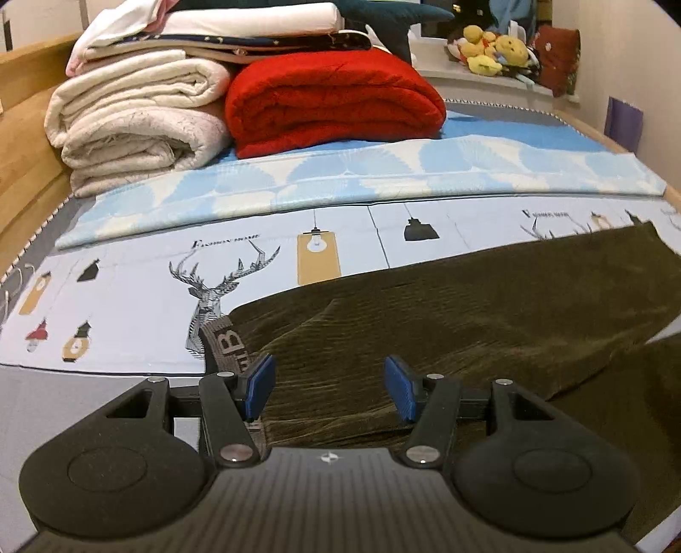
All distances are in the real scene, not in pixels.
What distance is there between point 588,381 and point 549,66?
1630 mm

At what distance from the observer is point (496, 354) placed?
0.303 metres

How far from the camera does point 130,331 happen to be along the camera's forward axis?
39.8 cm

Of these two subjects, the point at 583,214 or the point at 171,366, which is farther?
the point at 583,214

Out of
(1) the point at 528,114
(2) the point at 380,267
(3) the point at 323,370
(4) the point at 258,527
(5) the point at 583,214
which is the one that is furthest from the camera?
(1) the point at 528,114

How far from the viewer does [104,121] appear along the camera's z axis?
2.054 feet

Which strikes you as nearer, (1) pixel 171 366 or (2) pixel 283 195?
(1) pixel 171 366

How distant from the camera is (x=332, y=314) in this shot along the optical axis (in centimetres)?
37.2

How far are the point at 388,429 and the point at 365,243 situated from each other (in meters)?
0.311

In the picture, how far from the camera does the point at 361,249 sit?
1.615ft

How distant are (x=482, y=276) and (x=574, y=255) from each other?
21.6 centimetres

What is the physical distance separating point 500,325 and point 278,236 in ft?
1.220

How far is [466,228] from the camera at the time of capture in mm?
518

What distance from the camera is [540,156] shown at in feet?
2.434

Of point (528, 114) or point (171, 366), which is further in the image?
point (528, 114)

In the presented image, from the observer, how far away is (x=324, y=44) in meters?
0.682

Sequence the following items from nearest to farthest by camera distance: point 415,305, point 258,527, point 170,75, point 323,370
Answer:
point 258,527, point 323,370, point 415,305, point 170,75

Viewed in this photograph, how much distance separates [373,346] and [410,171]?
0.482m

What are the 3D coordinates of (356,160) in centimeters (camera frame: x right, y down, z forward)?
(5.7, -29.9, 72.0)

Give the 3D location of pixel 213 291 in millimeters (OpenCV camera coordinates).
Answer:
(-175, 9, 448)

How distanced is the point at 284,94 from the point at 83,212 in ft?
2.158

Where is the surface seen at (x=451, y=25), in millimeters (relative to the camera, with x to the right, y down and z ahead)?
(818, -1781, 1511)

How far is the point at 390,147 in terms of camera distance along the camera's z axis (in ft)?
2.474
